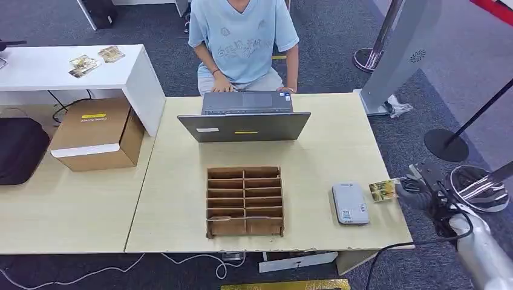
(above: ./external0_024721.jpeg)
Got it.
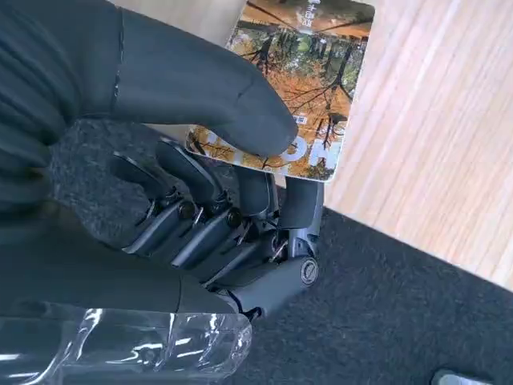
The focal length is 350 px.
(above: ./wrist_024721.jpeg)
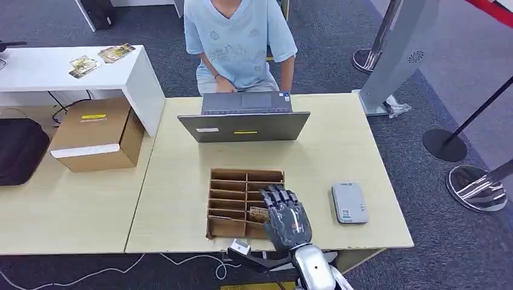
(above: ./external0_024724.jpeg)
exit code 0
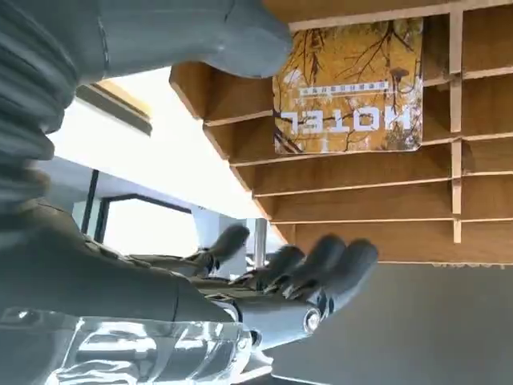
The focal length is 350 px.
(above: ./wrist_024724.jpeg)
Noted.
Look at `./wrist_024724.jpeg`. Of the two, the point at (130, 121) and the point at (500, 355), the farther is the point at (130, 121).
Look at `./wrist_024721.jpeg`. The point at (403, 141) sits 175 mm from the camera.
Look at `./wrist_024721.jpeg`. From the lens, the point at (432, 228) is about 189 mm away.
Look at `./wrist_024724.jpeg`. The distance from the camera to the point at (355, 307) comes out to 320 mm.
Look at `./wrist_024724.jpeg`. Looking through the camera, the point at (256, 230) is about 2159 mm away.
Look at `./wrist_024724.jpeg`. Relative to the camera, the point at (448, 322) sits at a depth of 279 mm.
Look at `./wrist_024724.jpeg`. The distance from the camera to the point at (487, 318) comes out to 267 mm.
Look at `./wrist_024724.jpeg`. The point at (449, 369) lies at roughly 264 mm from the camera.
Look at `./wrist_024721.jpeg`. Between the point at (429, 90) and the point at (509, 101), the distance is 53 mm.
